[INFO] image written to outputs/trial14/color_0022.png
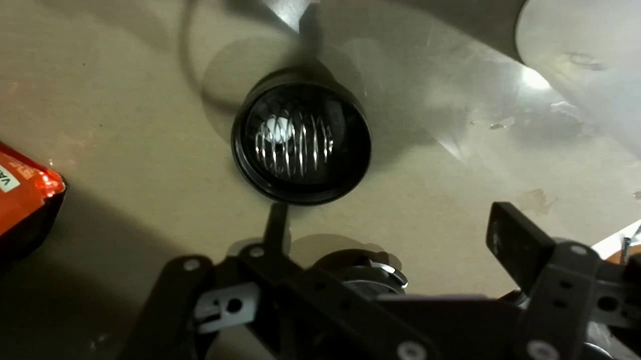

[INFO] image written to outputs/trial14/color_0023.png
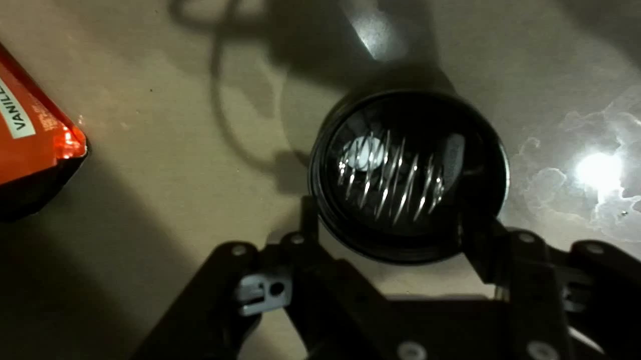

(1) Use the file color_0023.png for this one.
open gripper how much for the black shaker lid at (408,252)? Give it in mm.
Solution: About 94 millimetres.
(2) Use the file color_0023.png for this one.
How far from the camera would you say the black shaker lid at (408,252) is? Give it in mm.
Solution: About 199 millimetres.
